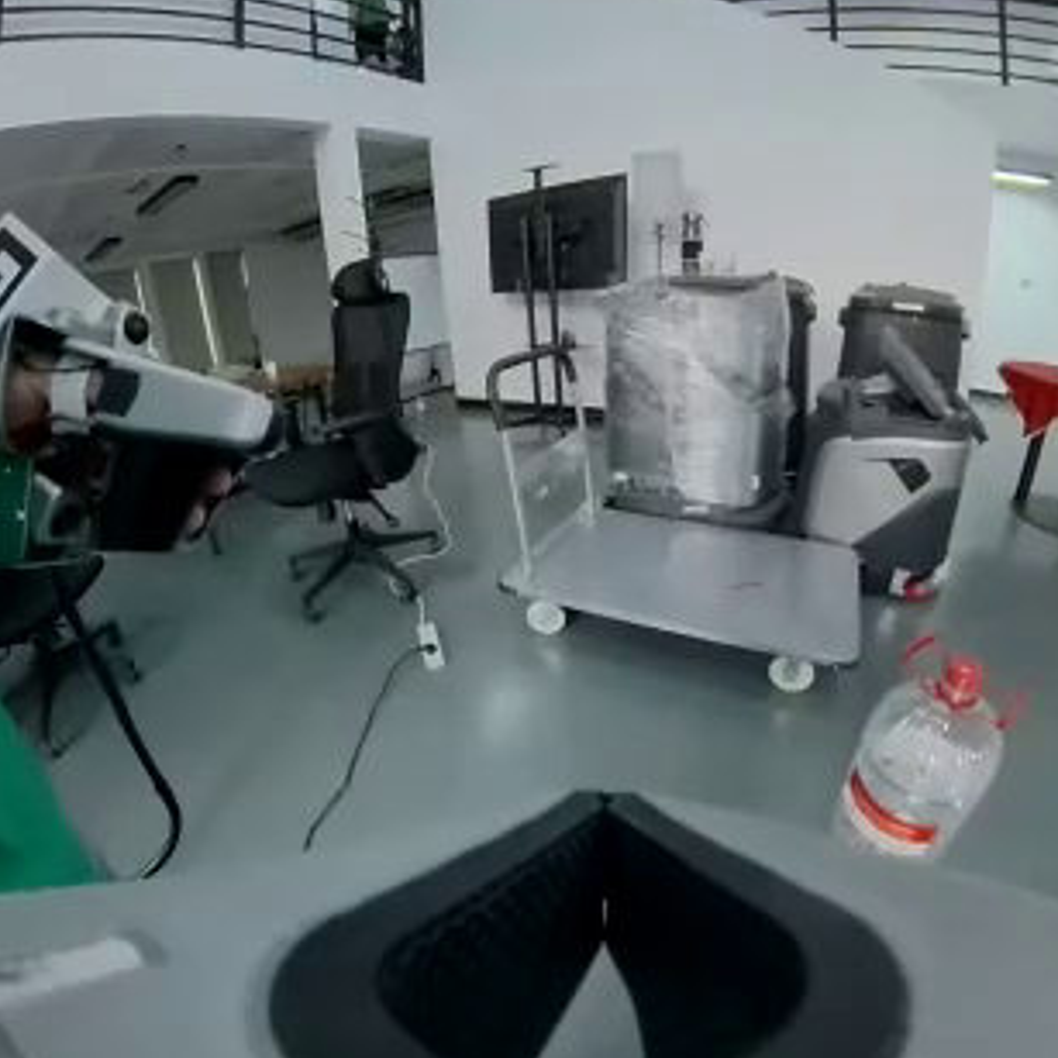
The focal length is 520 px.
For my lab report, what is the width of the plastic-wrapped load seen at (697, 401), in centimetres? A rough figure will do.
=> 69 cm
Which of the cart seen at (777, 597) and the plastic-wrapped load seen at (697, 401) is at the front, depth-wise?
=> The cart.
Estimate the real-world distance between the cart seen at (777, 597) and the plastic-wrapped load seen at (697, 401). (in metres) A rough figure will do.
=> About 0.78 m, straight-line.
